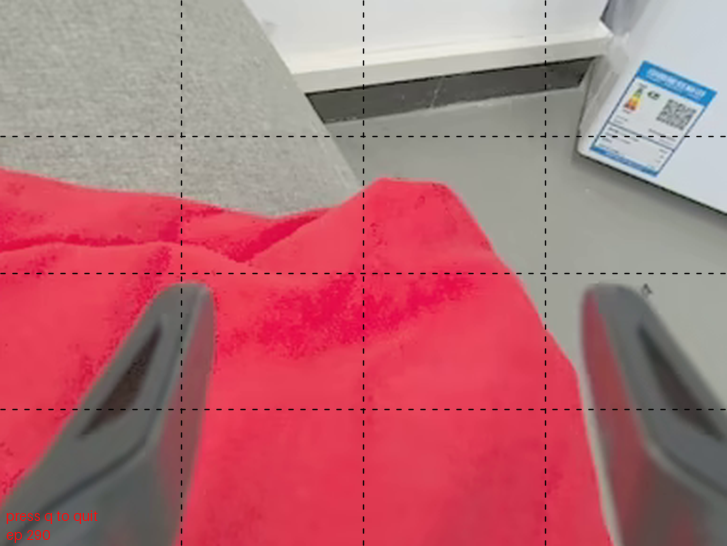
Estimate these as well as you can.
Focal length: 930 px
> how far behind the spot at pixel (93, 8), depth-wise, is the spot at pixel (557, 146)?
64.2 cm
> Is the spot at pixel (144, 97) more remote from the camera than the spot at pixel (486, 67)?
no
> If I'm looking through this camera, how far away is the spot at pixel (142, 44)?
31.5 cm
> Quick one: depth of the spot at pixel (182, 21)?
33.6 cm
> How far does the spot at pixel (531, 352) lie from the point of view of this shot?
22.3 cm
